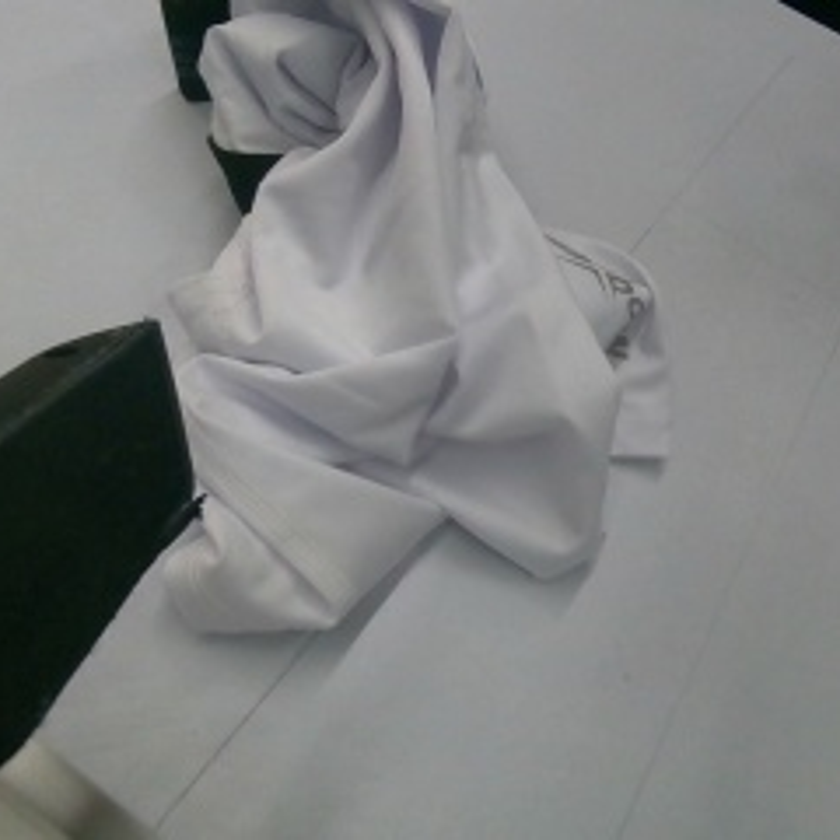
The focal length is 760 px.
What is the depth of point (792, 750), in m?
0.214
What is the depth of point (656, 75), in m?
0.403
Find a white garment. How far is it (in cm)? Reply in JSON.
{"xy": [400, 383], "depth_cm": 19.8}
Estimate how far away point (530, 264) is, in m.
0.219
